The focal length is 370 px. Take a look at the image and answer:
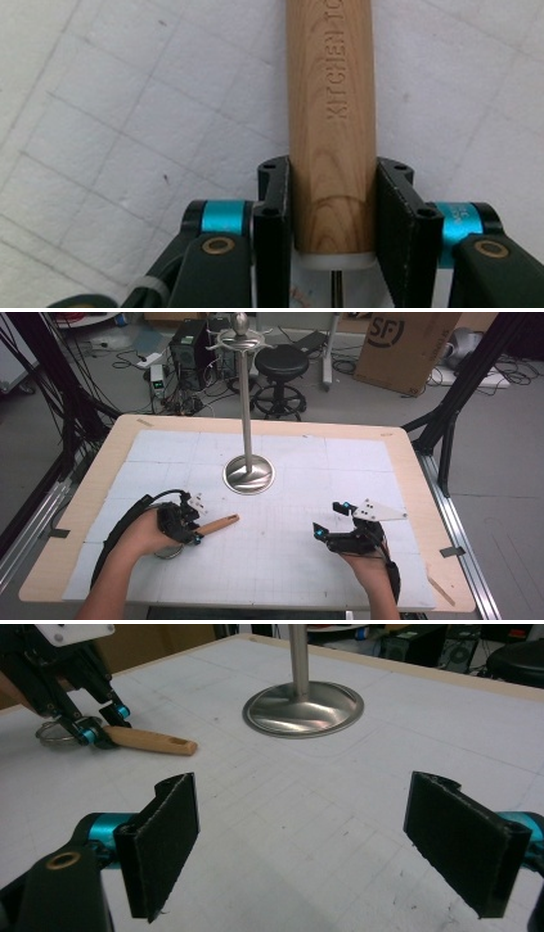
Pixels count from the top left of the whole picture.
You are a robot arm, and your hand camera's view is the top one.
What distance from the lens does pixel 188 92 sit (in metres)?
0.113

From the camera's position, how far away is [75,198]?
0.113 meters

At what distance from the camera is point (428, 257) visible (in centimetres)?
6.6

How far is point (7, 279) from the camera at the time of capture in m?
0.113

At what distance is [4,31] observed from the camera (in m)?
0.119

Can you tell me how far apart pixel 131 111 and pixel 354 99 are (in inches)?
2.72

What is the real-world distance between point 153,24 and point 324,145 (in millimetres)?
70

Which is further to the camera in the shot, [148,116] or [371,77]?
[148,116]

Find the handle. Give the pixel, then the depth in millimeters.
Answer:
(330, 109), 80 millimeters

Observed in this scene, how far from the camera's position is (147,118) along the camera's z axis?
11.4 centimetres

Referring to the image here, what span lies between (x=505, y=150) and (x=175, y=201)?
0.327ft

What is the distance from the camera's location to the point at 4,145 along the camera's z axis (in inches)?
4.57

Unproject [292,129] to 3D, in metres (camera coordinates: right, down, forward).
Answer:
(0.005, -0.005, 0.085)

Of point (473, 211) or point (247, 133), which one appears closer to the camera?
point (473, 211)

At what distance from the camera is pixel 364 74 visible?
0.272 ft

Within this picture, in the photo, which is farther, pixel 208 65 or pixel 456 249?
pixel 208 65

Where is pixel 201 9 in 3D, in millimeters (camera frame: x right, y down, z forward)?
(-21, -44, 115)
